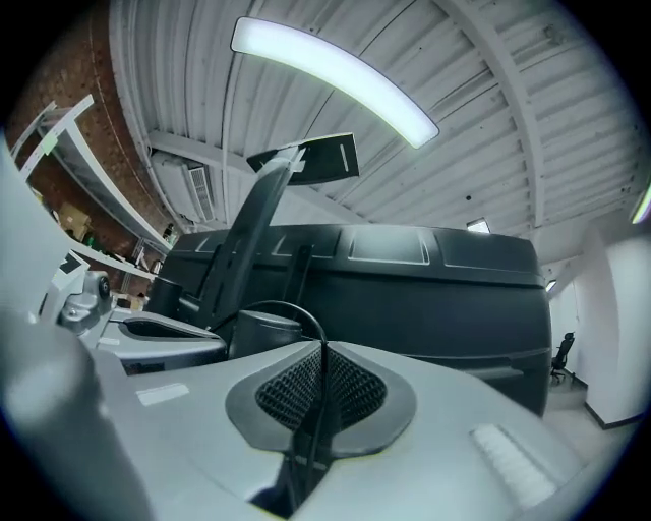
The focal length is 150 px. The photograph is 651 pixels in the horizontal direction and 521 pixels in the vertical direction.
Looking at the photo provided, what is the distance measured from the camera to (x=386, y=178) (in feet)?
4.514

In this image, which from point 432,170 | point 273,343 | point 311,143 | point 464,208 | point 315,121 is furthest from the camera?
point 464,208

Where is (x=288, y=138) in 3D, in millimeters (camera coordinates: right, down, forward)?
(-329, -1096, 1115)

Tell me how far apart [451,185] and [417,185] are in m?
0.353

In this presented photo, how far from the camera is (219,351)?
4.12 inches

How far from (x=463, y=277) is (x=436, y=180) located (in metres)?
1.589

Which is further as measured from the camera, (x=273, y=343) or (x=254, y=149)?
(x=254, y=149)

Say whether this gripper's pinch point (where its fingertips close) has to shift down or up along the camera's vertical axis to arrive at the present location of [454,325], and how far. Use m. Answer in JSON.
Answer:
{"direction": "down", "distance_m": 0.030}

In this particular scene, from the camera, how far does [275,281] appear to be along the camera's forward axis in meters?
0.264

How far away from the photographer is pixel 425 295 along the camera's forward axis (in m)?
0.196

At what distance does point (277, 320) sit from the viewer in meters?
0.103

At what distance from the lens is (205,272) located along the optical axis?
0.286 m

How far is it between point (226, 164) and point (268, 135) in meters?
0.522

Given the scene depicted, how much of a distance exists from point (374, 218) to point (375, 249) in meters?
1.911

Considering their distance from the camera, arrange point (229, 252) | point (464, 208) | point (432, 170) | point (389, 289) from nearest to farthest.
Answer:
point (229, 252), point (389, 289), point (432, 170), point (464, 208)

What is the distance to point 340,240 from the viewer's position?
28.6 centimetres

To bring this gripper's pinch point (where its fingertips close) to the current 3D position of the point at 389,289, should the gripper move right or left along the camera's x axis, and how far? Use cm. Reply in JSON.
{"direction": "right", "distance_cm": 9.9}

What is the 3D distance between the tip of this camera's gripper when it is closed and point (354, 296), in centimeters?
12.5

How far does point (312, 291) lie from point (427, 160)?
1.568m

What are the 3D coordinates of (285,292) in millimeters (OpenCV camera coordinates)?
(-63, 45, 234)

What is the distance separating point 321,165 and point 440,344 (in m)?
0.391

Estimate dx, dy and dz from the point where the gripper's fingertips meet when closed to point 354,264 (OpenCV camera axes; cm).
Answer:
(5.3, -5.3, 14.0)

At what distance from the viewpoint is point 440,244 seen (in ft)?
0.770

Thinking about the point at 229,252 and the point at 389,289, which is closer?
the point at 229,252

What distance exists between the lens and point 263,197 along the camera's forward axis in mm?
205

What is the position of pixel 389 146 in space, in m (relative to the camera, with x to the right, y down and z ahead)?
(0.528, -0.987, 1.054)

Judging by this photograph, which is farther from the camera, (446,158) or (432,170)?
(432,170)
